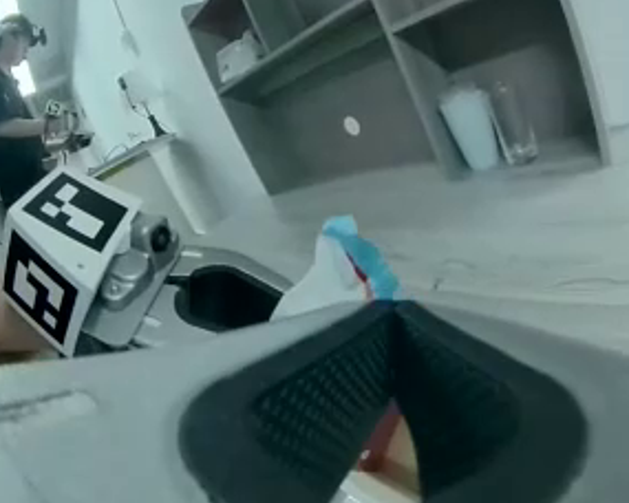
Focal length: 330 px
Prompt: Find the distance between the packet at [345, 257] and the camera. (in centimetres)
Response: 19.7 cm.

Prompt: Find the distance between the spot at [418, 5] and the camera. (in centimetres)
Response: 44.0 cm.

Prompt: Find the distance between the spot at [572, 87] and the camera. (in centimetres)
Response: 36.9 cm.

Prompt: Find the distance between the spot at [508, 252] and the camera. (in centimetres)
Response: 32.6 cm.

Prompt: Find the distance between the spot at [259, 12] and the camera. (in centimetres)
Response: 59.8 cm.

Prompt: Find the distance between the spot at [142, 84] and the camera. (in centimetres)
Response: 143.4 cm.

